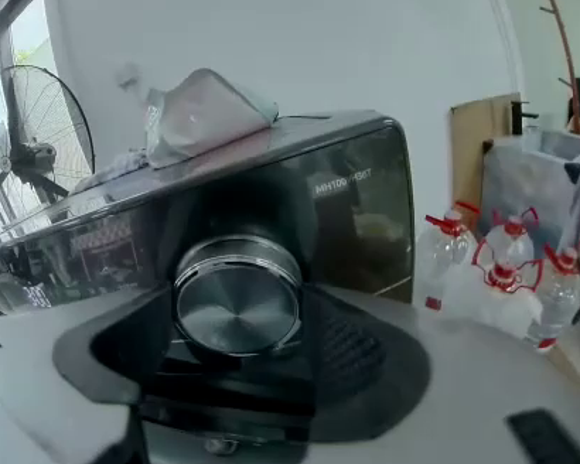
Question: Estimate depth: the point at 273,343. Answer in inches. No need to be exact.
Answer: The depth is 4 inches.

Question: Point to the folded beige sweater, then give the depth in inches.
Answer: I'd need a view that shows the folded beige sweater, and this one doesn't.

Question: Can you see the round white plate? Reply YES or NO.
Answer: NO

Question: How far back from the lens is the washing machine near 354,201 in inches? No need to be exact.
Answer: Maybe 4 inches.

